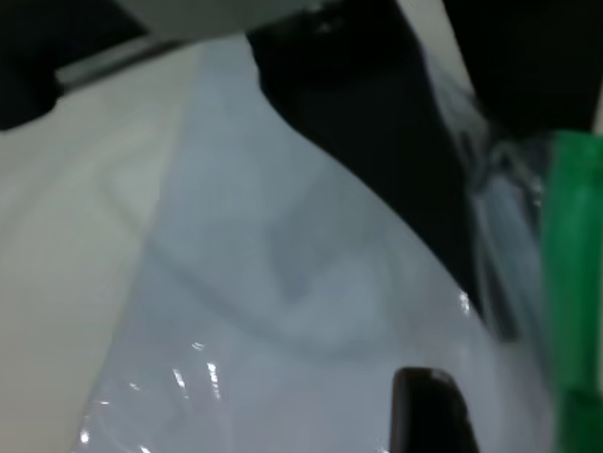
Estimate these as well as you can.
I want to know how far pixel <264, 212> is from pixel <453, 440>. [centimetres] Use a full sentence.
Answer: Measured in 3D, the distance from pixel <264, 212> to pixel <453, 440> is 20.6 cm.
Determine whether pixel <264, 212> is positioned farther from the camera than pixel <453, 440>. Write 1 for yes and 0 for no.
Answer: 1
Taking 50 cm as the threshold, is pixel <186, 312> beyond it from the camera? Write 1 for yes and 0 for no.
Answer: 0
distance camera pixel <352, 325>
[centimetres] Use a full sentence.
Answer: The scene depth at pixel <352, 325> is 28.8 cm.
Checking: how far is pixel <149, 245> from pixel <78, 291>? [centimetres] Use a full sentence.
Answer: A straight line from pixel <149, 245> to pixel <78, 291> would be 3.2 cm long.
